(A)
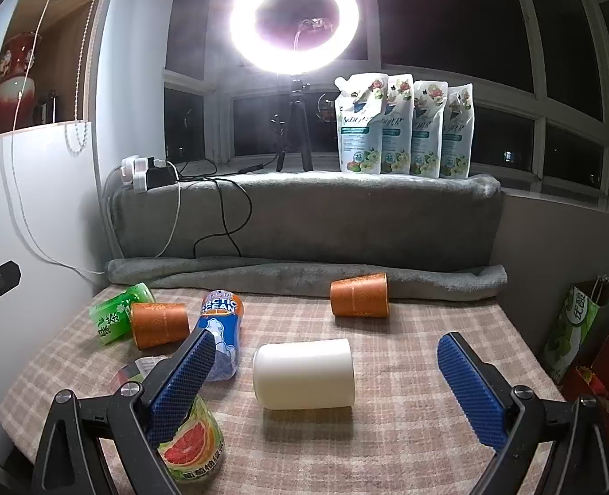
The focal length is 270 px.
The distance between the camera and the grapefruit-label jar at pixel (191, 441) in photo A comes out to 16.1 cm.
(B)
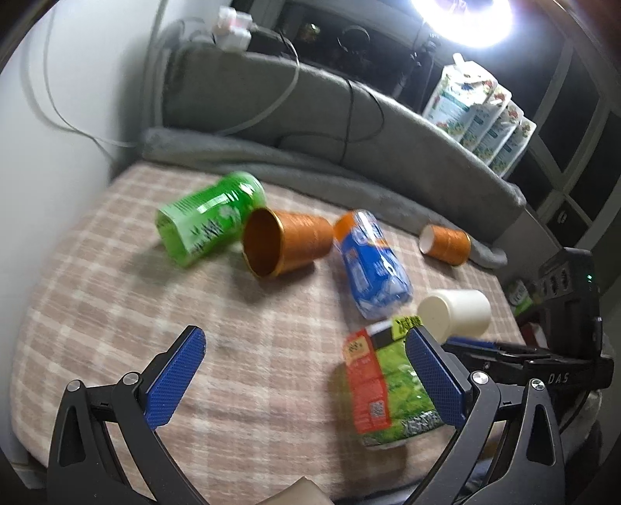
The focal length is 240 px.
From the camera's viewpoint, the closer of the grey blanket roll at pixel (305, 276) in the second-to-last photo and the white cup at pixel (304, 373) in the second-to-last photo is the white cup.
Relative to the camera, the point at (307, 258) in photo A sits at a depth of 48.7 cm.
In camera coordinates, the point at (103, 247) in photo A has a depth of 55.3 cm.
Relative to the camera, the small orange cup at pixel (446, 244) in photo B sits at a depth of 36.2 cm.
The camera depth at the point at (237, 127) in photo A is 118.3 cm.
